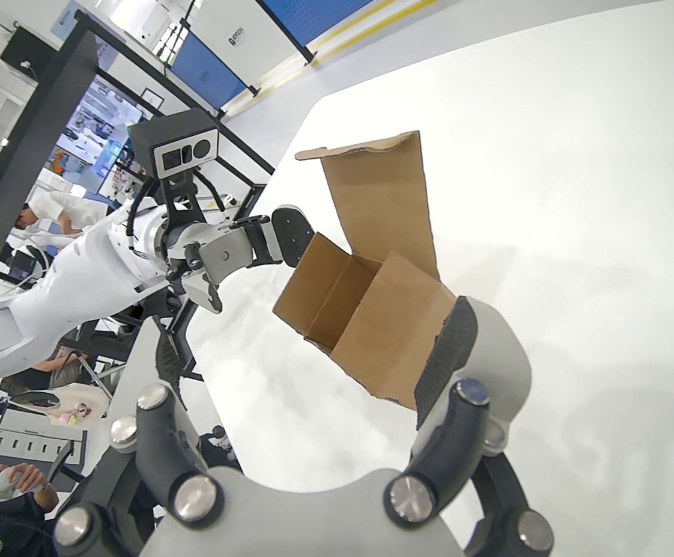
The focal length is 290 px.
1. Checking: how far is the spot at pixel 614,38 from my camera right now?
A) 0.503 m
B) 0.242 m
B
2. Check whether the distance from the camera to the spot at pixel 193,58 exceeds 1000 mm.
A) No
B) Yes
B
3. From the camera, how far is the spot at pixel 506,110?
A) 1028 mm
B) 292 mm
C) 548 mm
B
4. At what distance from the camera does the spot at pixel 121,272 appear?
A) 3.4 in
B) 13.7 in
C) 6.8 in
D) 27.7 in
B
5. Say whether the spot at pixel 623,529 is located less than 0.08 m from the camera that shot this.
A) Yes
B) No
B
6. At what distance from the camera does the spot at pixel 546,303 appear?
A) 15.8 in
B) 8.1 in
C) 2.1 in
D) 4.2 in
B
